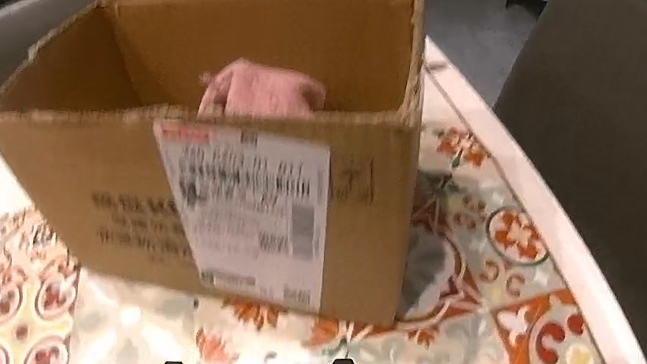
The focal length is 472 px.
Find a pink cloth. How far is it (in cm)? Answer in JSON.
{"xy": [261, 90], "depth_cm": 25.1}
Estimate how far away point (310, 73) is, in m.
0.297
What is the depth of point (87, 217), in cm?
26.3
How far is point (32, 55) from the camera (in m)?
0.257
